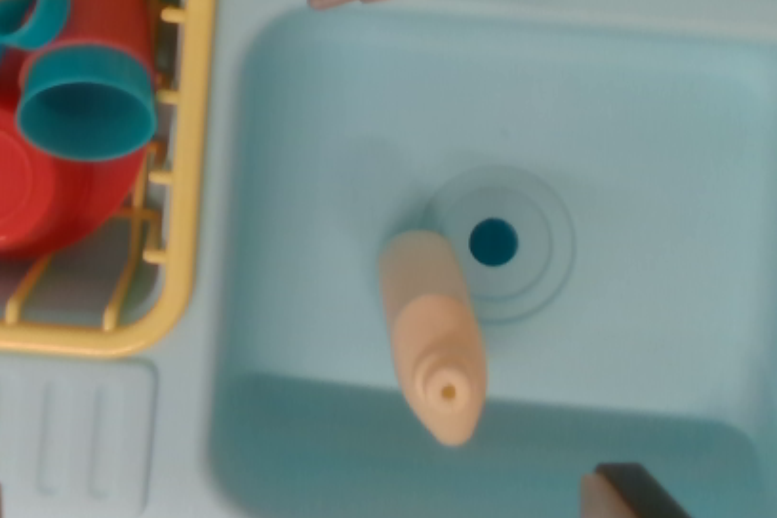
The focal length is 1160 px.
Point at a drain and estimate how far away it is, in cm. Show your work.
Position in the image: (505, 223)
Opposite edges: (469, 172), (545, 304)
Size in the image = sqrt((545 - 469)^2 + (304 - 172)^2) = 152 px
True size ≈ 5.7 cm
Distance = focal length * true size / size in the image = 1160 * 5.7 / 152 = 43.5 cm
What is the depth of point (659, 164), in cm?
43.0
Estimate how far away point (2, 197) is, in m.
0.368
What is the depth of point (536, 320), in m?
0.435
